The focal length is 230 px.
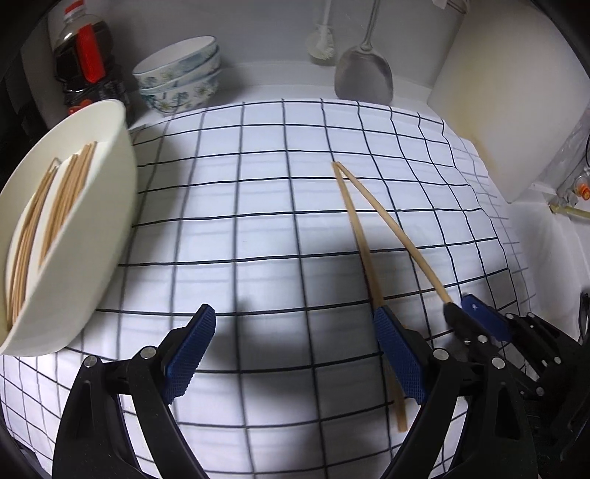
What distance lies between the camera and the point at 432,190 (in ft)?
0.694

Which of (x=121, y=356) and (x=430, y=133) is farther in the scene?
(x=430, y=133)

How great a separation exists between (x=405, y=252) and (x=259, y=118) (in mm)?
205

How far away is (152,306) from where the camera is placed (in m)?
0.136

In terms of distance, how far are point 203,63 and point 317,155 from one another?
0.180 m

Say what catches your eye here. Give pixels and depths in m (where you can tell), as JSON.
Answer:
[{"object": "chopsticks", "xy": [59, 207]}, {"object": "checked cloth", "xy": [258, 206], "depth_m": 0.183}, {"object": "dish", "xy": [92, 228]}]

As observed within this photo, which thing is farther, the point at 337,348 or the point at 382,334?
the point at 337,348

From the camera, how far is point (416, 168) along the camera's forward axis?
228mm

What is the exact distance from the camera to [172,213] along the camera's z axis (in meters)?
0.173

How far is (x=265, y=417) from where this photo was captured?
111mm

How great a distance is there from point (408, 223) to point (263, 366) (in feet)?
0.554

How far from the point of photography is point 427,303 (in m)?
0.155

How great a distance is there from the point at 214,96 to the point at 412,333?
378mm

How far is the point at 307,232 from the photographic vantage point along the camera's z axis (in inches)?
6.88

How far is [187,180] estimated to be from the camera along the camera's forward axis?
7.52 inches

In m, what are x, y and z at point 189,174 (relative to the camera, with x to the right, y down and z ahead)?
(-0.102, -0.069, 0.194)

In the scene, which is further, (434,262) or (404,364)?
(434,262)

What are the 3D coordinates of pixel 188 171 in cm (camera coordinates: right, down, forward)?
(-10.5, -7.3, 19.6)
